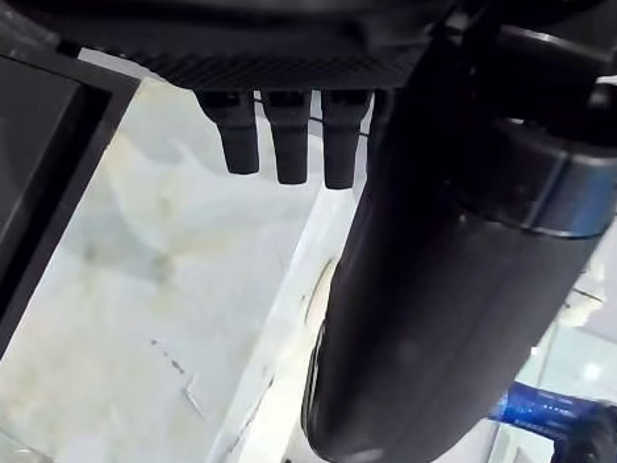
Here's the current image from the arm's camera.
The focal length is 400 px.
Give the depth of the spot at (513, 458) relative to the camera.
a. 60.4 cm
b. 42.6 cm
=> a
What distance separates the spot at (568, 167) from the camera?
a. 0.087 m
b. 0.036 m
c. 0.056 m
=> b
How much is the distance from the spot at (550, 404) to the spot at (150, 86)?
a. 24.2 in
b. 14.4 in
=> b
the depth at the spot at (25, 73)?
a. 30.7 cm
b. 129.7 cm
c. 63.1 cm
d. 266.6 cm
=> a
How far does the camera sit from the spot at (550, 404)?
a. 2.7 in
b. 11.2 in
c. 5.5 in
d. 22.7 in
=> b
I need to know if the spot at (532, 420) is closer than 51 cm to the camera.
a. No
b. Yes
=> b
